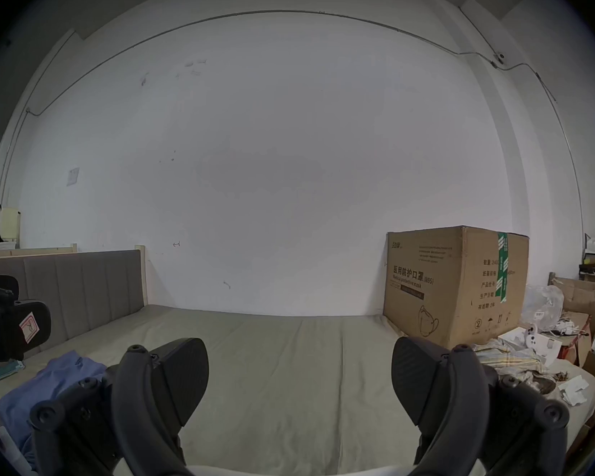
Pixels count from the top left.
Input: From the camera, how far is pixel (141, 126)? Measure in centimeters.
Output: 111.2
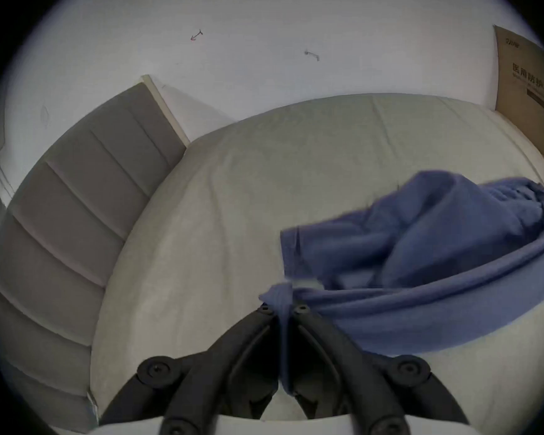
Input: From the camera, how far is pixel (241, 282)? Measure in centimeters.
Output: 19.7
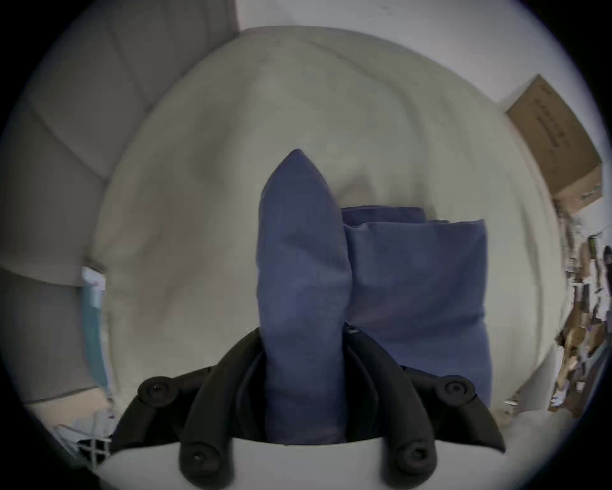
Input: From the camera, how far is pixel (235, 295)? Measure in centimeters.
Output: 12.5
